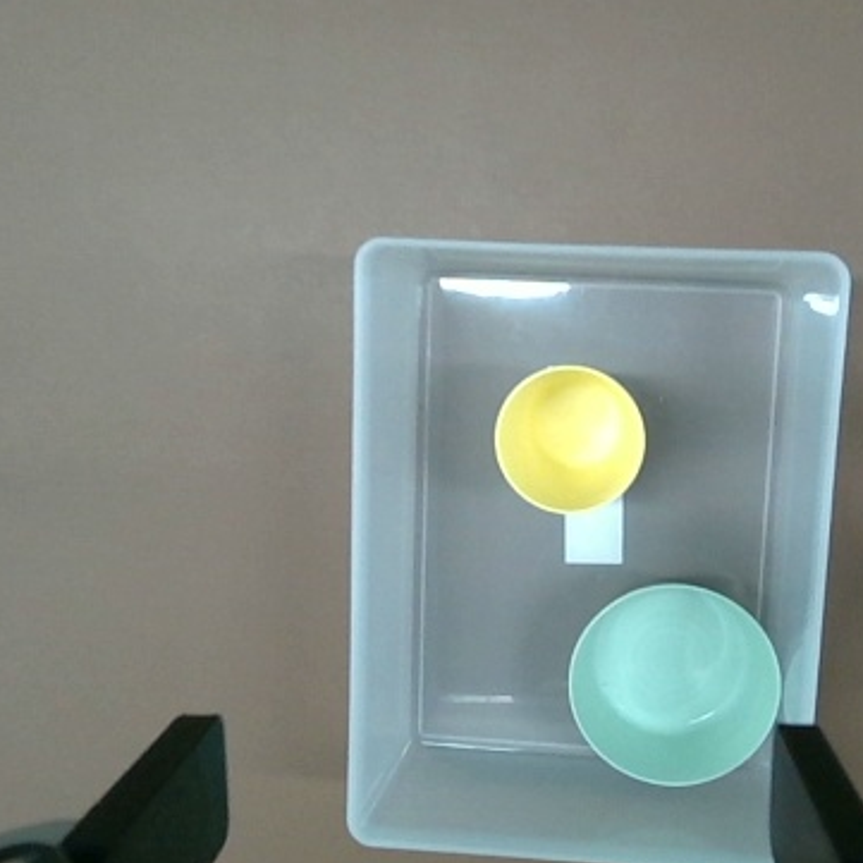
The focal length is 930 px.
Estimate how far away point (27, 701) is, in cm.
61.0
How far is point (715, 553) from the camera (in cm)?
56.6
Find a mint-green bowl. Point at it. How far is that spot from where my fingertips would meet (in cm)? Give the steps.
Where the fingertips would meet: at (501, 776), depth ≈ 16.4 cm
Mint-green bowl: at (672, 672), depth ≈ 57.2 cm
Ahead = object depth - fingertip depth = 57.2 - 16.4 = 40.8 cm
Right of the fingertips ≈ 8.0 cm
Down from the fingertips ≈ 9.0 cm
Distance = √(ahead² + right² + down²) = √(40.8² + 8.0² + 9.0²) = 42.5 cm
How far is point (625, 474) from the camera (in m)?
0.490
